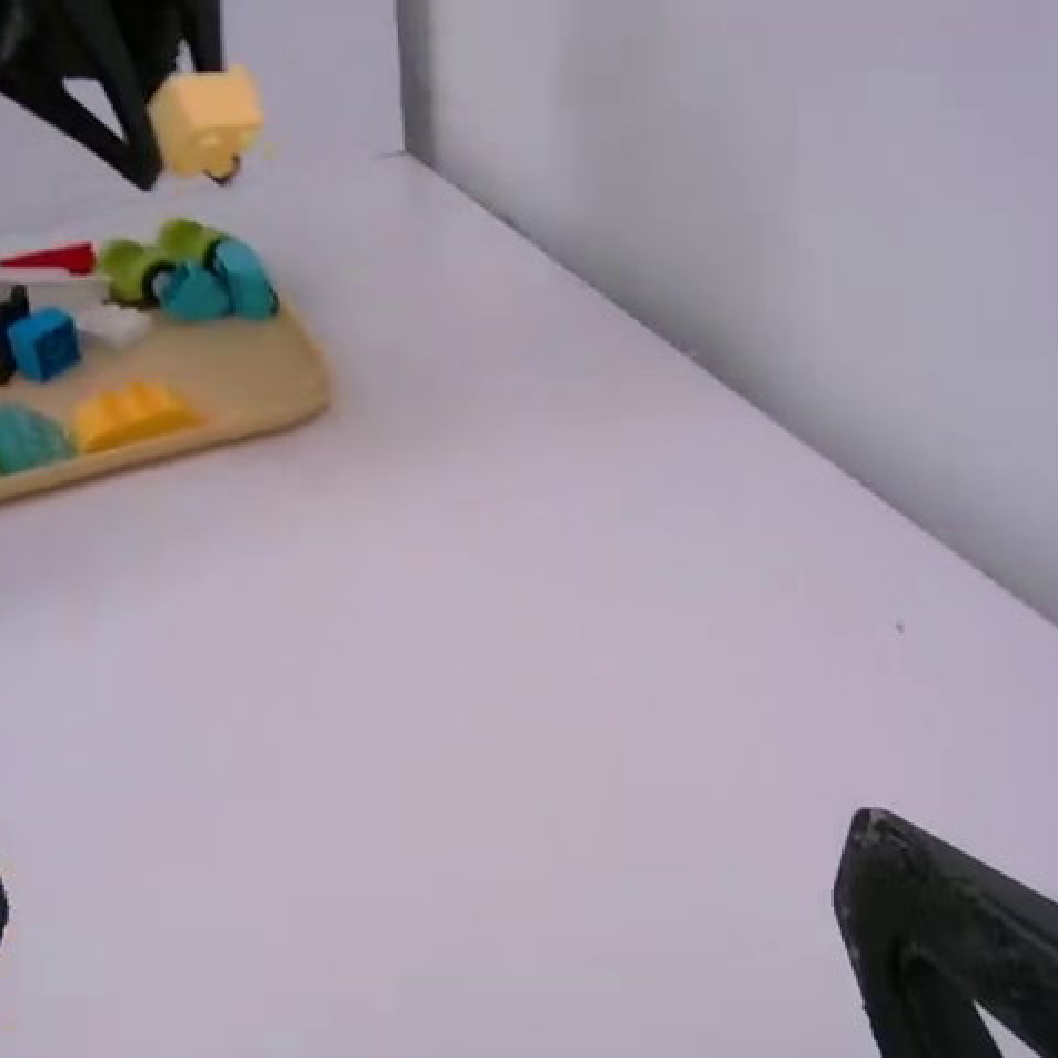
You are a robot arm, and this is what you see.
Input: If one arm comes in from the left edge of the photo and another from the right, which arm is farther from the light yellow block located at (207, 116), right or left?
Output: right
Input: Does a rightward nudge carry the light yellow block located at (207, 116) toward the centre or away from the centre of the image?
Output: toward the centre
